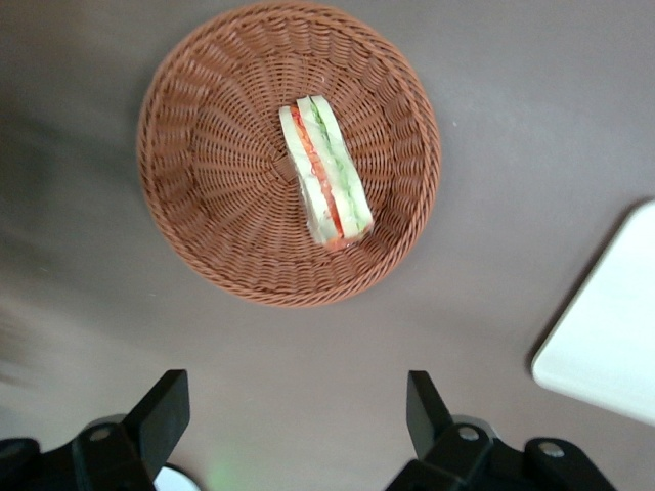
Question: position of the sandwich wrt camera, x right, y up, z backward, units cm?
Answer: (0.8, 2.7, -33.7)

